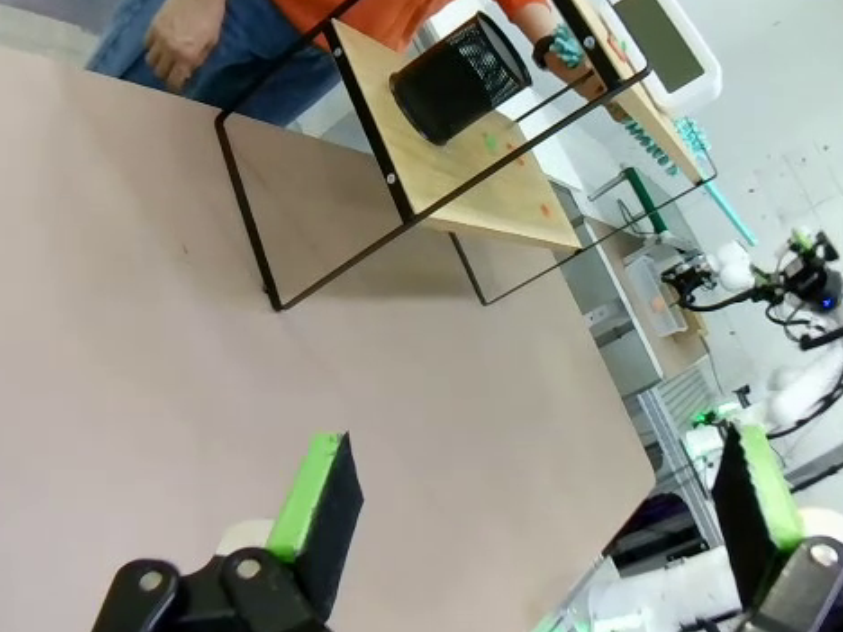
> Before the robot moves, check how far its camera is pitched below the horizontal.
About 29 deg
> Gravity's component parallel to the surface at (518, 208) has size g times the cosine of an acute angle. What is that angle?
About 89 deg
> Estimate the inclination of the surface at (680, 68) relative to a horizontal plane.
About 84 deg
